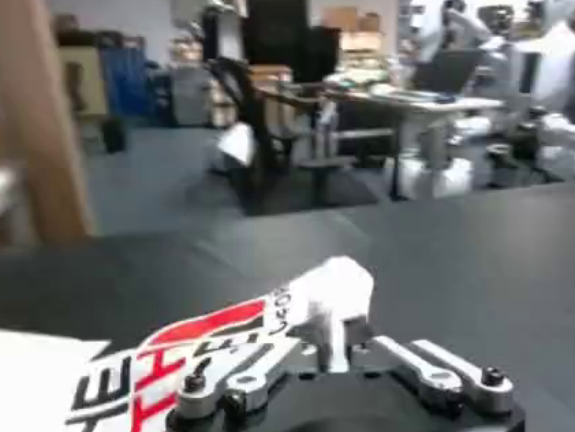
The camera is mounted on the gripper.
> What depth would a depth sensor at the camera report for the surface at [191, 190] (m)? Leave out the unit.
3.49
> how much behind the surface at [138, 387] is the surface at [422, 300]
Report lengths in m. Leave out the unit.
0.09
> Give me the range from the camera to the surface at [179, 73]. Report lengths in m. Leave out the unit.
5.68
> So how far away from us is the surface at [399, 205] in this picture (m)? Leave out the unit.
0.62
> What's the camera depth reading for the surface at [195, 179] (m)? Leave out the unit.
3.77
